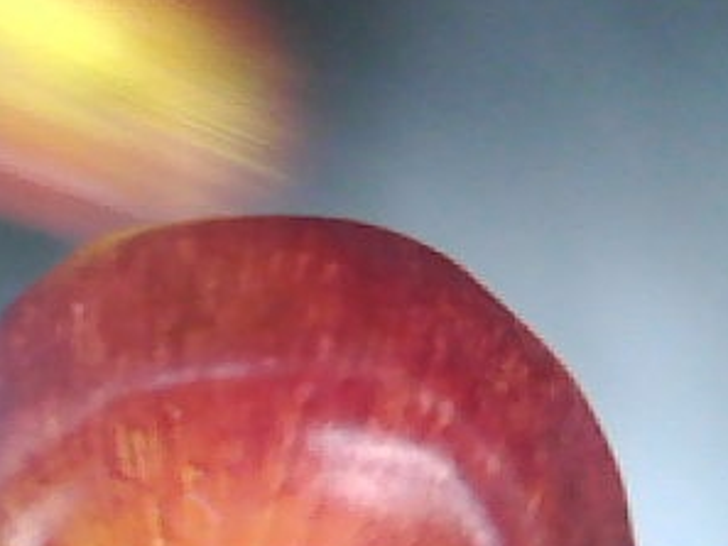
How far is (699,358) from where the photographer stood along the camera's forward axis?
11.61 inches

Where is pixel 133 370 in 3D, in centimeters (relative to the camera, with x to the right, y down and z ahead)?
(-1.9, 0.8, 9.9)

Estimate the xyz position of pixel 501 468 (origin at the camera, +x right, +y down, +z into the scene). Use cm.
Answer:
(1.1, 1.6, 10.0)

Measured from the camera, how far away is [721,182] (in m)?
0.292

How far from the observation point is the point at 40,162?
23.3 centimetres

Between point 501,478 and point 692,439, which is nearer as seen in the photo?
point 501,478

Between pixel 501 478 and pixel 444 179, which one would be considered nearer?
pixel 501 478

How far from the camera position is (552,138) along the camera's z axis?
0.297m

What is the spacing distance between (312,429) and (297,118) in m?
0.215

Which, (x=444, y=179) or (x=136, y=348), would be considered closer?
(x=136, y=348)

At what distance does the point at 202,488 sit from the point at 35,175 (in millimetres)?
155

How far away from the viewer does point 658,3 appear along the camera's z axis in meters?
0.291

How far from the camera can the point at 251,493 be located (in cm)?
9.5

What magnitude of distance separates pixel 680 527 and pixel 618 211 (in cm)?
7.7

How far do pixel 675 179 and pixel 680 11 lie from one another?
0.039 m

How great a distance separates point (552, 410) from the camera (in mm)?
109

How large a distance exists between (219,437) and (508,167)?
212 mm

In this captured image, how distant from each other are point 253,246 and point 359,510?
0.028 m

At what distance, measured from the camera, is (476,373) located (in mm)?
105

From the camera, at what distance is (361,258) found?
0.110 meters

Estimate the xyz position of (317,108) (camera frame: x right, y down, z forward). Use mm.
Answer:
(-11, -41, 304)
